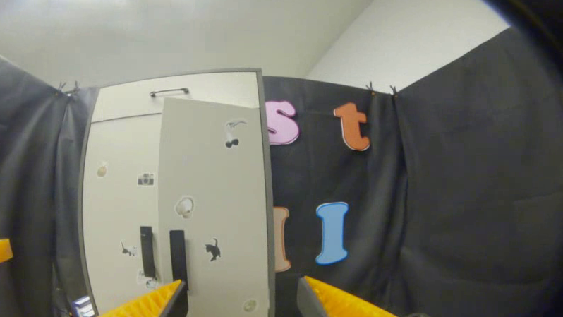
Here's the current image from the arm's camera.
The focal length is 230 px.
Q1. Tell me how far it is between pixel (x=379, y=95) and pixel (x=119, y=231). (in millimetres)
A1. 1421 mm

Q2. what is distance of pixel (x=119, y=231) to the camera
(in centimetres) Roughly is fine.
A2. 43 cm

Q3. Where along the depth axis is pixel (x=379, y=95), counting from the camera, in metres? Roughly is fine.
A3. 1.22 m

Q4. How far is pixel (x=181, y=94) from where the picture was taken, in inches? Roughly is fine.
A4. 23 in

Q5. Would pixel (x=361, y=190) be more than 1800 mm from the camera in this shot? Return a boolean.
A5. false

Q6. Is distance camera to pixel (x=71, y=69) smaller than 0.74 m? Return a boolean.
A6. false

